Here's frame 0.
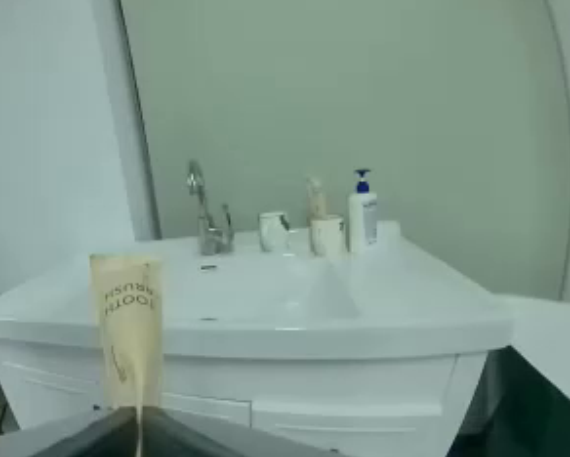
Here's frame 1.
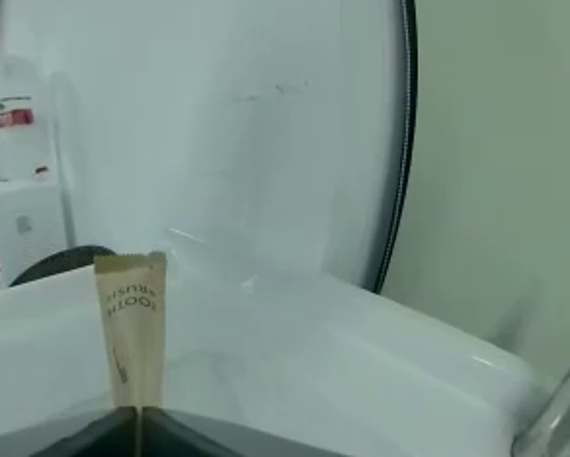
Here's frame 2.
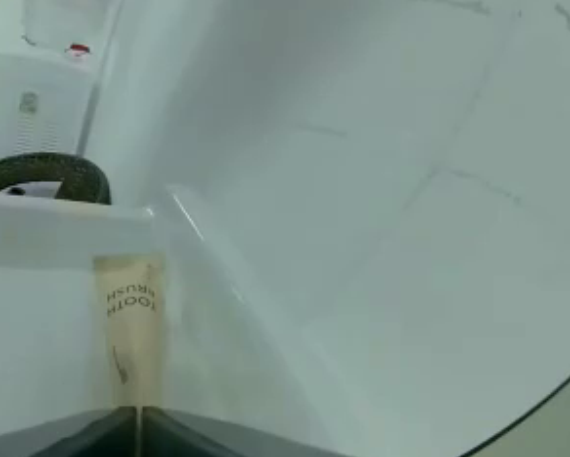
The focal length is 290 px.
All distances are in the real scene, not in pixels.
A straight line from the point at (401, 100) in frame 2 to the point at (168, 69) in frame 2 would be 0.326m long.
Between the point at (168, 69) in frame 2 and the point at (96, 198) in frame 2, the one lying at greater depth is the point at (96, 198) in frame 2.
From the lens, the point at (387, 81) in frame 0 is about 0.960m away.
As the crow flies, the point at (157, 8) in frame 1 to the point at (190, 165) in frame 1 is 0.287m.
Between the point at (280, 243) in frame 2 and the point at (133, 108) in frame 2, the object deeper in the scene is the point at (133, 108) in frame 2.
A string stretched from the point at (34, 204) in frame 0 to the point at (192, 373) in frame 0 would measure 0.944m.
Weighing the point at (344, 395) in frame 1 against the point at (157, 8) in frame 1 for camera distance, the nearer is the point at (344, 395) in frame 1.
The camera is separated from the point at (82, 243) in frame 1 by 0.889m.
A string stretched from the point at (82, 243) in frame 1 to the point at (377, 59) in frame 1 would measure 1.018m.
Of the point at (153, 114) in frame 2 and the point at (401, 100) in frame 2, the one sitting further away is the point at (153, 114) in frame 2.
